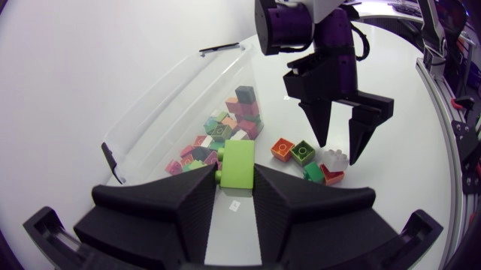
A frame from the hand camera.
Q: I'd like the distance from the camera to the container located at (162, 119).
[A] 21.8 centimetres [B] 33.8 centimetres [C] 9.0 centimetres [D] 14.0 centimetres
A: [B] 33.8 centimetres
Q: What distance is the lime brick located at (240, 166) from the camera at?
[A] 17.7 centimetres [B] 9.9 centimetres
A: [B] 9.9 centimetres
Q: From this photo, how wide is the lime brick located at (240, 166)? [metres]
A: 0.020 metres
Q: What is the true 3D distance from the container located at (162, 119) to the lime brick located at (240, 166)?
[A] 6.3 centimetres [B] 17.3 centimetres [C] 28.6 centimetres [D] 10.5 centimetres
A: [C] 28.6 centimetres
